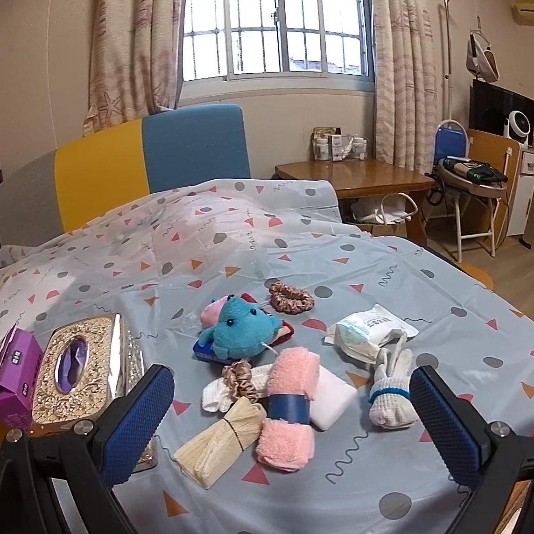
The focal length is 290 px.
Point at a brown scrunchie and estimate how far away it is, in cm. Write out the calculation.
Position in the image: (291, 296)
Edge pixels: (269, 294), (312, 307)
Apparent span = sqrt((312 - 269)**2 + (307 - 294)**2) = 45 px
Physical span ~ 7.4 cm
Depth = focal length * physical span / apparent span = 290 * 7.4 / 45 = 47.7 cm
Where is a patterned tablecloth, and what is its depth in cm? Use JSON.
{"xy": [391, 282], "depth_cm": 51.0}
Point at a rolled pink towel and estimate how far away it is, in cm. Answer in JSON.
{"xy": [288, 415], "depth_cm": 26.1}
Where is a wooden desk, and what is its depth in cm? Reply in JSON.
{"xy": [354, 179], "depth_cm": 103.7}
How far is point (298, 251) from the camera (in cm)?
62.2
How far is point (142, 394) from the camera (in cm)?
8.8
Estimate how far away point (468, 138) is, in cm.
161.0
